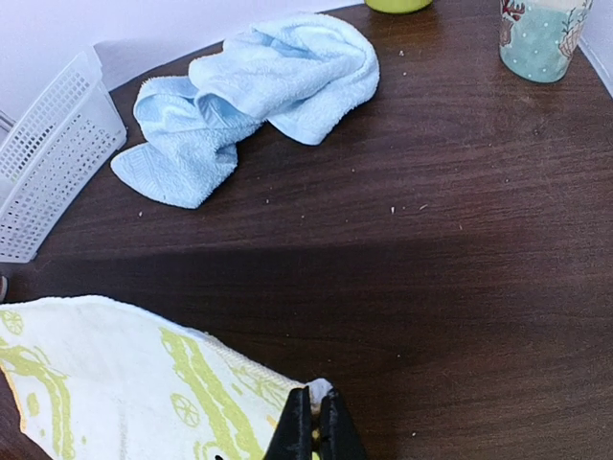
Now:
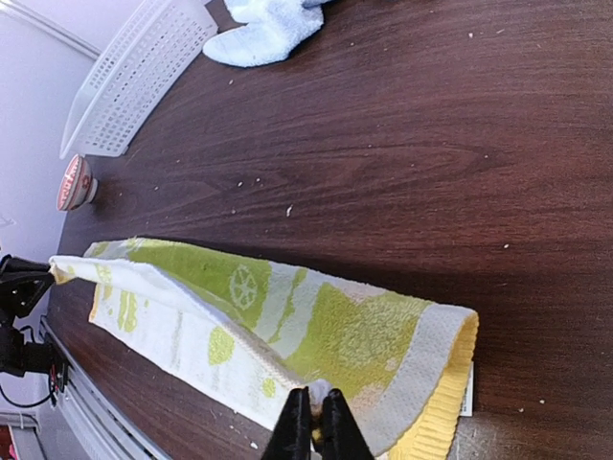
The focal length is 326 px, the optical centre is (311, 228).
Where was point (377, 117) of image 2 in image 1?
[294, 303]
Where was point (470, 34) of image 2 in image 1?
[392, 209]
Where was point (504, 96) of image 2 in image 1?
[420, 290]
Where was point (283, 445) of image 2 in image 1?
on the gripper
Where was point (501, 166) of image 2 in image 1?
[412, 365]
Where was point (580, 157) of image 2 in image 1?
[486, 353]
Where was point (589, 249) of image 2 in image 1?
[485, 430]
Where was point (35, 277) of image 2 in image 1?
out of view
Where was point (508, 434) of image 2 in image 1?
out of view
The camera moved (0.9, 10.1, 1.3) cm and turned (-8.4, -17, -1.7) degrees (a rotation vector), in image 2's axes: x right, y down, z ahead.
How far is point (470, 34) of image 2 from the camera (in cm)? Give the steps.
Match in image 1: (392, 209)
Lens distortion: too large to triangulate
Depth by eye ≈ 19.6 cm
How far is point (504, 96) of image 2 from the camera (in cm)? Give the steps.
Match in image 1: (420, 290)
Lens distortion: too large to triangulate
Depth by eye ≈ 17.2 cm
